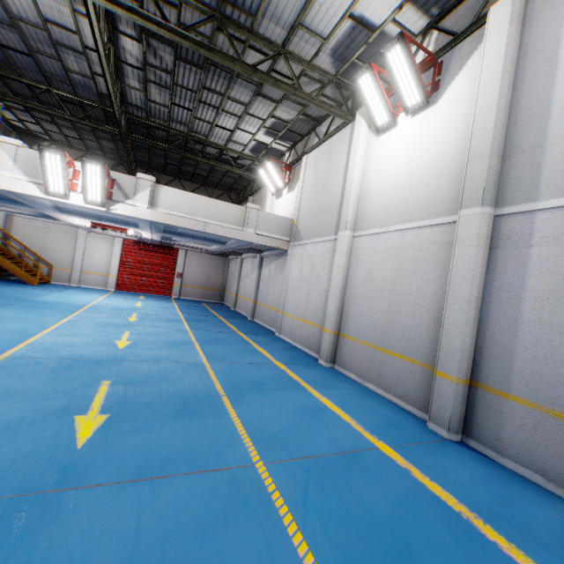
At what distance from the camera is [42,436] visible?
3.35 meters

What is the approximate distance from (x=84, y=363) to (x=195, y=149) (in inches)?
552

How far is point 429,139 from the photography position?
21.3ft

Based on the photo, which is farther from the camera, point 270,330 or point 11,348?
point 270,330

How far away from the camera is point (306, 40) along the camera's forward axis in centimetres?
802

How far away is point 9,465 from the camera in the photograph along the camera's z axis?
2.84 metres

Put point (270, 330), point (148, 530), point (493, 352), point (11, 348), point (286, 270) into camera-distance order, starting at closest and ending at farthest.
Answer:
point (148, 530)
point (493, 352)
point (11, 348)
point (286, 270)
point (270, 330)

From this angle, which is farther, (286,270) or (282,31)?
(286,270)

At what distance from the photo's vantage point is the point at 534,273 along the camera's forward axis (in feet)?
14.2

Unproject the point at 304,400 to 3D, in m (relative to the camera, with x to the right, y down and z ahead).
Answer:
(0.45, 2.38, 5.66)

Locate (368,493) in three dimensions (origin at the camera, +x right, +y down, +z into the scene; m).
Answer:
(1.00, 2.44, 3.25)

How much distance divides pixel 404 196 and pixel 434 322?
318 centimetres

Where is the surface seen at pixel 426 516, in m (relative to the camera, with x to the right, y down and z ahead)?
(1.55, 2.52, 3.02)

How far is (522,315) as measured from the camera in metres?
4.39

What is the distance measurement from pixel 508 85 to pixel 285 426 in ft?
22.9

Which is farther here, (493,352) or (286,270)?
(286,270)

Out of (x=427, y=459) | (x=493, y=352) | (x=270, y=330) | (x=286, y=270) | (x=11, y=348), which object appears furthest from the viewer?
(x=270, y=330)

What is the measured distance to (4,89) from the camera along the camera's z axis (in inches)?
512

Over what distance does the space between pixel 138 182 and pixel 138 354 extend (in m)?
6.31

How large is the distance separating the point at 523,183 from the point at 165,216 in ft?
33.2

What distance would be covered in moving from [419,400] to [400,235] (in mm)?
3711

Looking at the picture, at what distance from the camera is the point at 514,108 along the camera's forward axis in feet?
16.2

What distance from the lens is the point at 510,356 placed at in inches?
175
